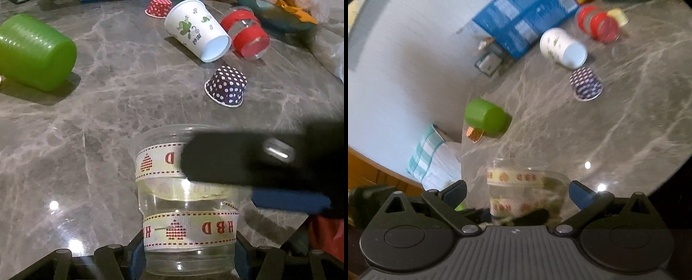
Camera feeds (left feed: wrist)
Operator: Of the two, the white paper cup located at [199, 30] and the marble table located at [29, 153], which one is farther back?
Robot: The white paper cup
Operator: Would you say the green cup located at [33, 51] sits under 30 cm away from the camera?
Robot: Yes
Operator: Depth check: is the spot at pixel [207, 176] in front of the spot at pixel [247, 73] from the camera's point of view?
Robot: Yes
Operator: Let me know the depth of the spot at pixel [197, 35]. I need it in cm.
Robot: 28.8 cm
